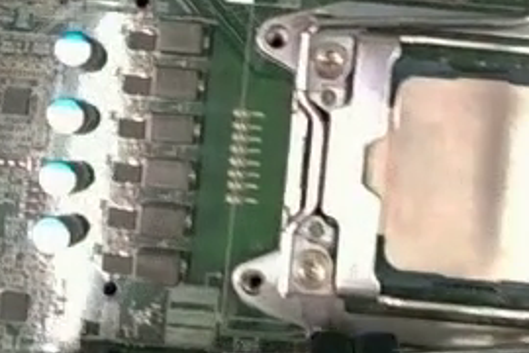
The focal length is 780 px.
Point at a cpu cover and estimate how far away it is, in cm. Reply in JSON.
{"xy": [336, 155], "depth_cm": 17.3}
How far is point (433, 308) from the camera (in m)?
0.170
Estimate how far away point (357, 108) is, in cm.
17.3
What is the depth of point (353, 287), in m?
0.169
